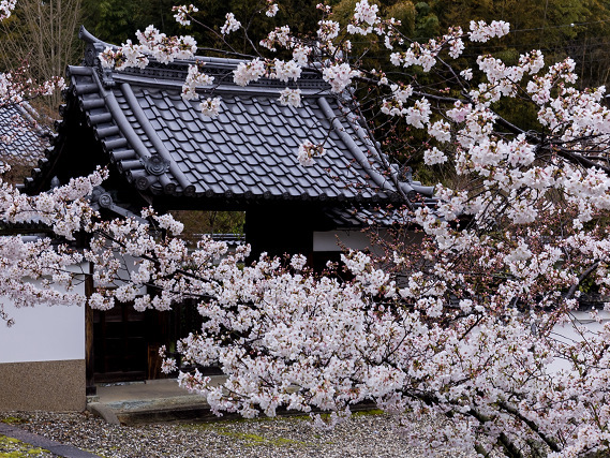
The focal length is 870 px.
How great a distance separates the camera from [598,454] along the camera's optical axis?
333cm

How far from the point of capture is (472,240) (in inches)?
135

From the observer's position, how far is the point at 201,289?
434cm

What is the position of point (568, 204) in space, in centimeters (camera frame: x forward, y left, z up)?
(455, -136, 13)

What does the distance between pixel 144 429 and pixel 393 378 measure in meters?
4.98

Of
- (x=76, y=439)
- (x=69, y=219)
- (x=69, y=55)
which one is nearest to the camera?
(x=69, y=219)

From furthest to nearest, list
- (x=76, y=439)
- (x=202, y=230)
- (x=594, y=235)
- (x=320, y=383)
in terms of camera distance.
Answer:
(x=202, y=230), (x=76, y=439), (x=594, y=235), (x=320, y=383)

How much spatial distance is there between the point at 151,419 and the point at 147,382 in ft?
3.87

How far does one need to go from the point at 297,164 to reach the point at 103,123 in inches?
83.5

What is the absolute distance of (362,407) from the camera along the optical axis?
29.4 feet

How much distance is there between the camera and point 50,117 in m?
16.9

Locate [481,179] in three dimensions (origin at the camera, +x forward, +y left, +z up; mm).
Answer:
(3951, -794, 221)

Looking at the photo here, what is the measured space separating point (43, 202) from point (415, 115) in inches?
106

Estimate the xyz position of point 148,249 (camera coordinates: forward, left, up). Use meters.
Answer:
(4.47, 0.81, -0.11)

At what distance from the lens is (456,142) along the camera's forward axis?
11.1 ft

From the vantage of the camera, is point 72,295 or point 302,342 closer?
point 302,342

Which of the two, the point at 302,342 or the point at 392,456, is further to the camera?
the point at 392,456

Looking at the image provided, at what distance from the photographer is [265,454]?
7.04 metres

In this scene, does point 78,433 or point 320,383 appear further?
point 78,433

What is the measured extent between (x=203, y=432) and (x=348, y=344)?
476cm

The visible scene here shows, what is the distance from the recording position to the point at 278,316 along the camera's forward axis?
375cm

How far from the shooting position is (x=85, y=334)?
26.7 ft

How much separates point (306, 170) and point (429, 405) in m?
6.21
